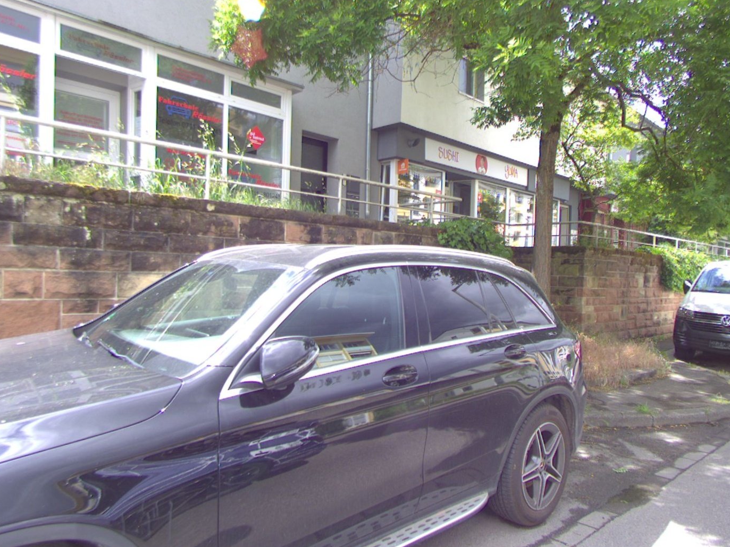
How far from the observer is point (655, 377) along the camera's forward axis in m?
7.20

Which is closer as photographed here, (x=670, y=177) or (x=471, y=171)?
(x=670, y=177)

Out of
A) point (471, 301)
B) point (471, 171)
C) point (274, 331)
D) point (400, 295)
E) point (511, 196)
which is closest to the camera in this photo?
point (400, 295)

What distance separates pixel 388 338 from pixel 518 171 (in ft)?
41.6

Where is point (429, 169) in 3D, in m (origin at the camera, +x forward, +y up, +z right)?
(13.64, 2.57, 1.63)

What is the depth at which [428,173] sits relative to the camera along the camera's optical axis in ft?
41.9

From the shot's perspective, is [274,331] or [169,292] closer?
[169,292]

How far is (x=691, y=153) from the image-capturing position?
5845 mm

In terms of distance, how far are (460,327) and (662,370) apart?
234 inches

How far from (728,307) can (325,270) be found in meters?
9.74

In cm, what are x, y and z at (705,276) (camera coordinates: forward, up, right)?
(1069, -6, 669)

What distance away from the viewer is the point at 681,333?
32.9ft

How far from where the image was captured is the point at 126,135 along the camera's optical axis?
4.17 metres

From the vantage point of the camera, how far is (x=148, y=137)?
4299 mm

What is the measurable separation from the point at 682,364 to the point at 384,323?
671cm

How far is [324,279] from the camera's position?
92.4 inches

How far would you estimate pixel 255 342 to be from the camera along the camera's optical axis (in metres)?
3.65

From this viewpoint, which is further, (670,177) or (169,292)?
(670,177)

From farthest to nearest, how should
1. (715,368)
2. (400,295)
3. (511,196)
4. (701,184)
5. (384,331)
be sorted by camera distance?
1. (511,196)
2. (715,368)
3. (701,184)
4. (384,331)
5. (400,295)

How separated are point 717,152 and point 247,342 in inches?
202

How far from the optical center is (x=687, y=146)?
609cm

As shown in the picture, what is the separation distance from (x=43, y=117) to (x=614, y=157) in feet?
36.3

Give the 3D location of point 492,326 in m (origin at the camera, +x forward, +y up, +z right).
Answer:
(3.15, -0.30, 0.75)
